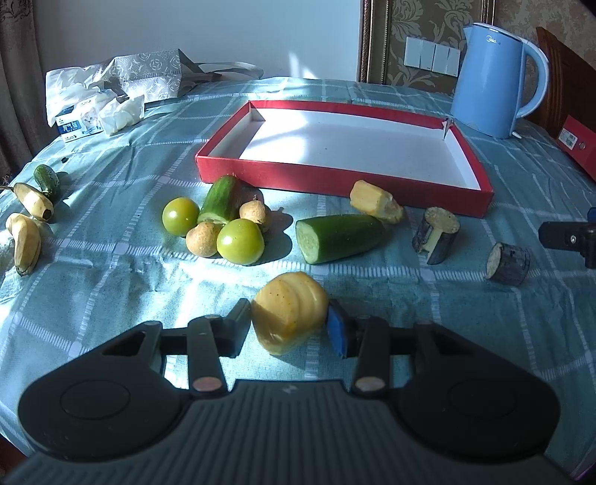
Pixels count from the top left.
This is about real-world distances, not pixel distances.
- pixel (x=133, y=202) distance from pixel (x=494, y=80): 0.634m
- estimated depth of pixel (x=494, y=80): 0.365m
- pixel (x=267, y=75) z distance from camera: 0.766m
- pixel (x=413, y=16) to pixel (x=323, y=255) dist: 0.751m
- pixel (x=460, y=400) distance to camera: 0.047m
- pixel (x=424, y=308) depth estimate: 0.179m
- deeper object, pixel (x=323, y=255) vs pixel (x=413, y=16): pixel (x=413, y=16)
